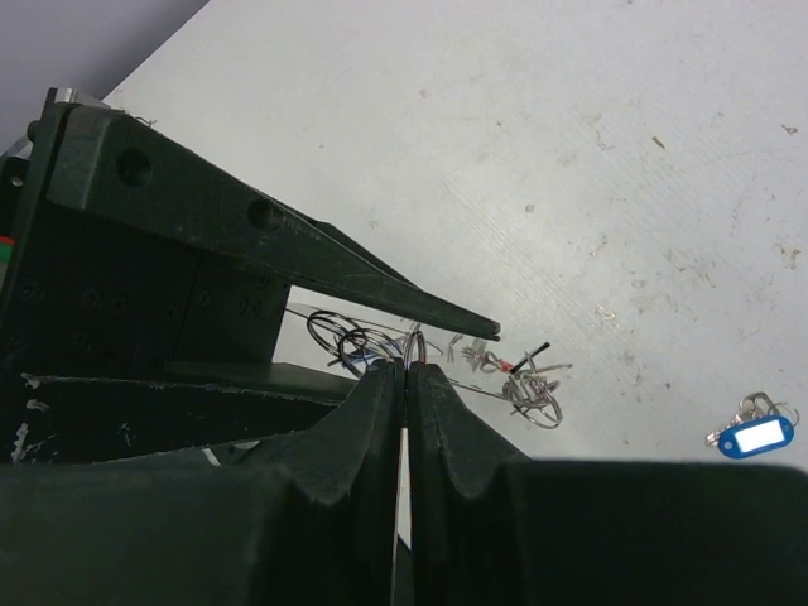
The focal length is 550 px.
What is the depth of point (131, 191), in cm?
11.4
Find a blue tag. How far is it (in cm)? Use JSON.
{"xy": [763, 434], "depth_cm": 37.1}
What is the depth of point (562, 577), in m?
0.031
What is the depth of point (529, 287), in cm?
42.3
